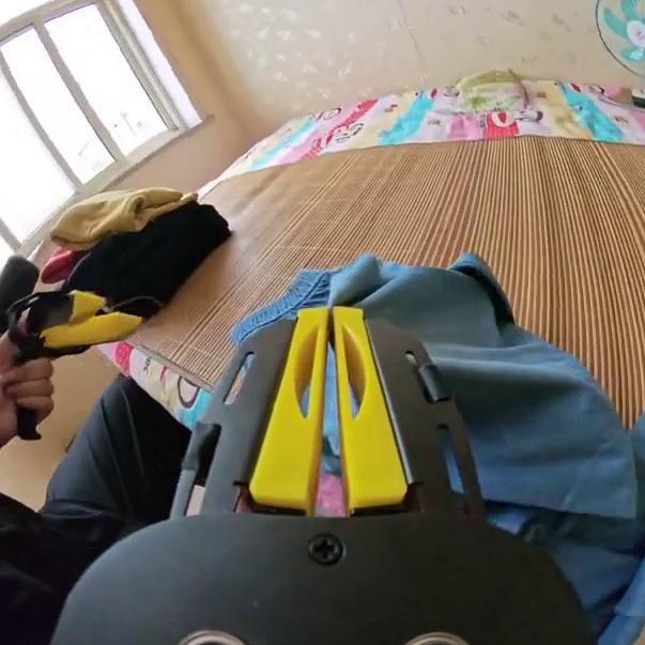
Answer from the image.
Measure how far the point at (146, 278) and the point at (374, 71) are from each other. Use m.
roughly 1.636 m

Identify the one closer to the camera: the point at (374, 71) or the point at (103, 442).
the point at (103, 442)

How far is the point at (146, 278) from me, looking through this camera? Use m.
roughly 0.656 m

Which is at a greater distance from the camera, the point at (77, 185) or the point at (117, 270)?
the point at (77, 185)

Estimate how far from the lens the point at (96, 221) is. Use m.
roughly 0.566 m

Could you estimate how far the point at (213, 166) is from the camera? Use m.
roughly 2.087 m

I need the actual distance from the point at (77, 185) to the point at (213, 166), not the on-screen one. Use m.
roughly 1.036 m

